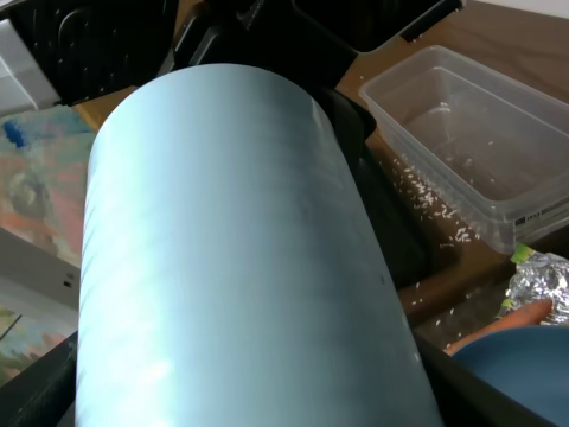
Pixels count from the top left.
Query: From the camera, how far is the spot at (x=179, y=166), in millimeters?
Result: It's roughly 77mm from the lens.
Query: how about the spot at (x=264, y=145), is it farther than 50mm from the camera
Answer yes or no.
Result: yes
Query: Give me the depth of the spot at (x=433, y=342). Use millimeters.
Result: Roughly 411mm.
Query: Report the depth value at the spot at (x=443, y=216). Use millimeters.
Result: The depth is 506mm.
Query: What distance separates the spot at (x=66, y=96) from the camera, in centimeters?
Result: Somewhere near 20.3cm.
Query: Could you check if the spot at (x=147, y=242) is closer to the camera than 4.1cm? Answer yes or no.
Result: no
